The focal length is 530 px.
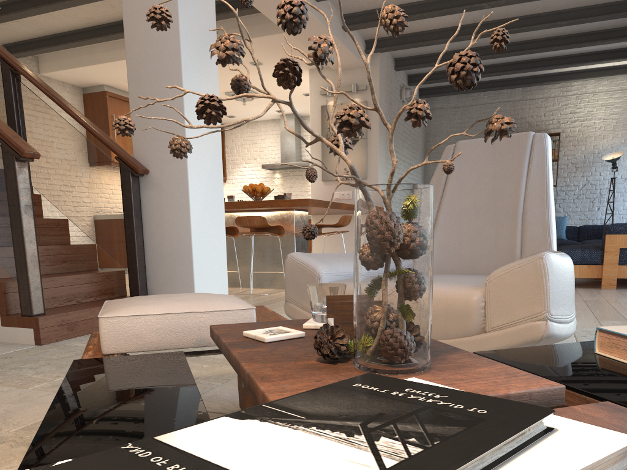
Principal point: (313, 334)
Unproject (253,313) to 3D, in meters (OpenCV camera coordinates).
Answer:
(-0.16, -0.06, 1.45)

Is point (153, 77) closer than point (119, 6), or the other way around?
point (153, 77)

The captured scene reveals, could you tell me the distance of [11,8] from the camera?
565cm

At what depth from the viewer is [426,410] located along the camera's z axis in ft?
1.36

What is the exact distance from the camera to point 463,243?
7.51 ft

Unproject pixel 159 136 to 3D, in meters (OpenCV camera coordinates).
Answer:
(-1.04, -1.34, 3.61)

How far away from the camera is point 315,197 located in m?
7.65

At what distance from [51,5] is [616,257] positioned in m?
6.16

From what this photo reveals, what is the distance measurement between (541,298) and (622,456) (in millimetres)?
1181

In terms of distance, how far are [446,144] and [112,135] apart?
231 inches

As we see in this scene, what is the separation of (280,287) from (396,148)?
11.9 ft

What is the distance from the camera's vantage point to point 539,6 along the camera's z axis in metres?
5.96

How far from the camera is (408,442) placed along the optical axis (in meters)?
0.35

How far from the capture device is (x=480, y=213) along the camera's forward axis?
226 centimetres

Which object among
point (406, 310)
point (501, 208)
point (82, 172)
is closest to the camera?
point (406, 310)

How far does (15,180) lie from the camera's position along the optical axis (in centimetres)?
285

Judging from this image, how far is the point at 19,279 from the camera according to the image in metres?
2.97

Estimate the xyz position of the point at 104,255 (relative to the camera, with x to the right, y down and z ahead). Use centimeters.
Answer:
(-334, -126, 852)

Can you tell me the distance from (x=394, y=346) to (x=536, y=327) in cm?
88

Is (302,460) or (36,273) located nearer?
(302,460)

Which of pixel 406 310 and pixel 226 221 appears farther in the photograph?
pixel 226 221

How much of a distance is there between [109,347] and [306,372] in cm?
73

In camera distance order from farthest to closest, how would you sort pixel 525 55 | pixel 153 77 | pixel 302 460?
pixel 525 55, pixel 153 77, pixel 302 460
